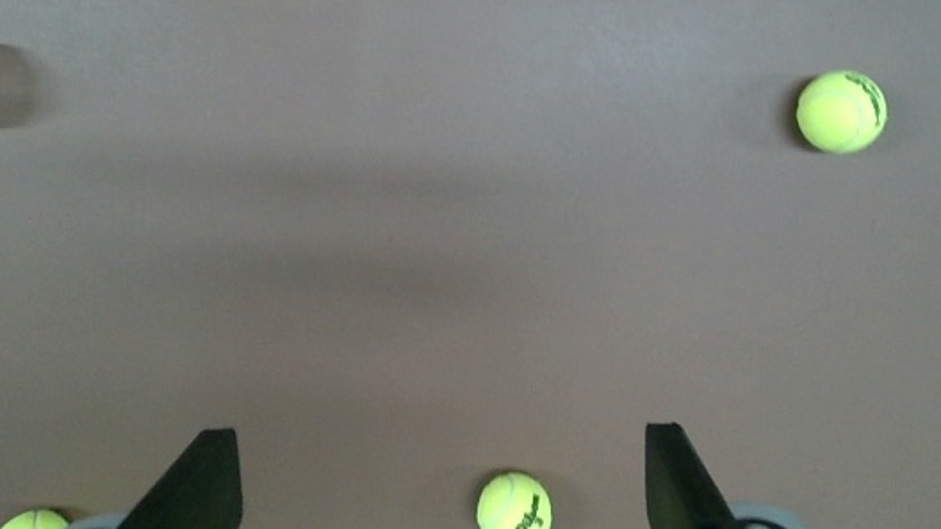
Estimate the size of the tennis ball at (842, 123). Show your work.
Actual span ≈ 6.5 cm
Endpoints: (842, 72), (842, 152)
Apparent span = 152 - 72 = 80 px
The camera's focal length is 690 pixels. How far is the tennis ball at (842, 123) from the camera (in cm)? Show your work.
Depth = focal length × actual span / apparent span = 690 × 6.5 / 80 = 56.1 cm
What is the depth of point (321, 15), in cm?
60.7
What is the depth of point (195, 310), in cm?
64.9
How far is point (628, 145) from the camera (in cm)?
61.1
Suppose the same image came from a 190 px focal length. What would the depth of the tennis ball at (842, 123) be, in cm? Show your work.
Depth = focal length × actual span / apparent span = 190 × 6.5 / 80 = 15.4 cm
